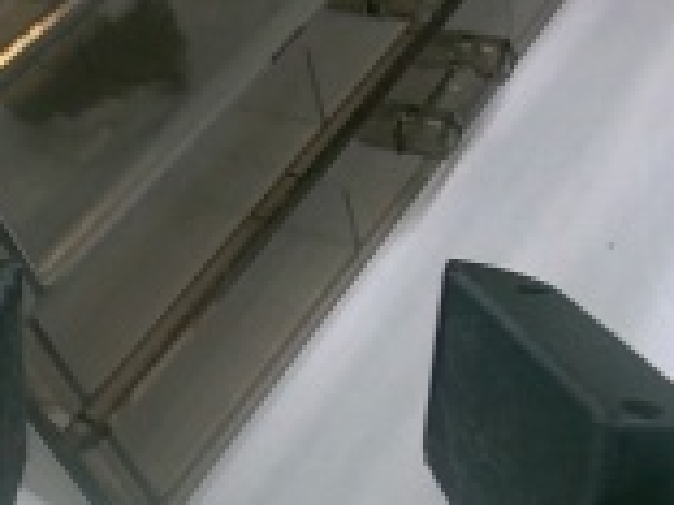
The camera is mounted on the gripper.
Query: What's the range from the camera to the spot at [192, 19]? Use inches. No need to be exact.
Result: The camera is 5 in from the spot at [192, 19].
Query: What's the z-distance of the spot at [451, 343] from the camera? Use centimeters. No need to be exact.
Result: Maybe 10 cm.
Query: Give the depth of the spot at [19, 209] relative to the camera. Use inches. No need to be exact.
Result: That's 5 in.
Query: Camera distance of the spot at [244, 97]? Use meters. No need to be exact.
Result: Somewhere near 0.16 m.
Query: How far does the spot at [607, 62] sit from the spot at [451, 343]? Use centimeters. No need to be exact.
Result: About 16 cm.
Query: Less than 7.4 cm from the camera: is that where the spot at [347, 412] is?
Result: No
